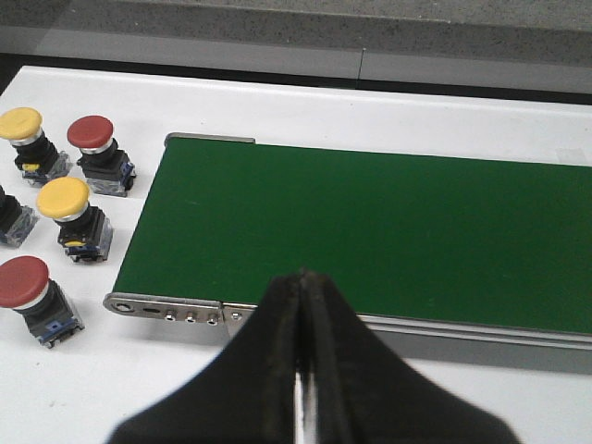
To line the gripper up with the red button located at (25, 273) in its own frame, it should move 18.0 cm left and 8.1 cm down.
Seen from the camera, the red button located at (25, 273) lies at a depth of 31.0 cm.
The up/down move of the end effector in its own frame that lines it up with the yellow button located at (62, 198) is 4.6 cm down.
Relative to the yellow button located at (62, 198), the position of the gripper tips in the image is lower.
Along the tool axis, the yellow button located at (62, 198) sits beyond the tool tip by 23.1 cm.
